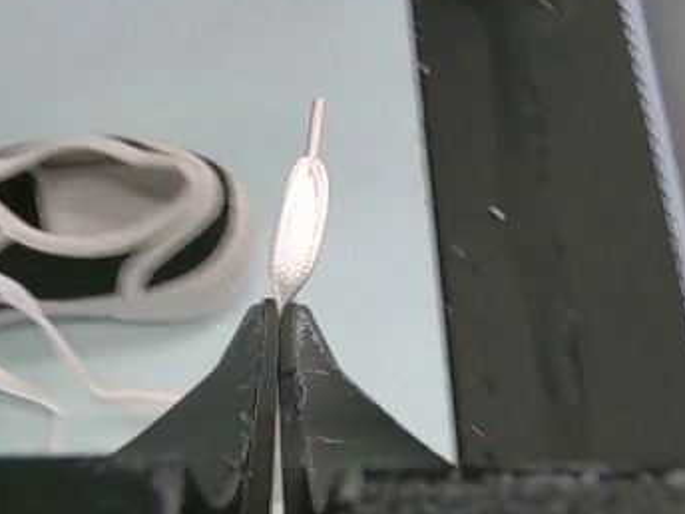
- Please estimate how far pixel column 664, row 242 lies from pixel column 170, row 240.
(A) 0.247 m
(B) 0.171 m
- A
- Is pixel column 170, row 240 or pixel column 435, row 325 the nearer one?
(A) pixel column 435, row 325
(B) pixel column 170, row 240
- B
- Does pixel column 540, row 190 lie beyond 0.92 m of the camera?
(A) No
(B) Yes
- A
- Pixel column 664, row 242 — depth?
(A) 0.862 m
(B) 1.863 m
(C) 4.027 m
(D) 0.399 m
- D
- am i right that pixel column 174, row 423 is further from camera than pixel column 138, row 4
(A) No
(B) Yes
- A
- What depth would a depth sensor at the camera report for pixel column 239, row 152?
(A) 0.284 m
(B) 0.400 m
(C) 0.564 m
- B
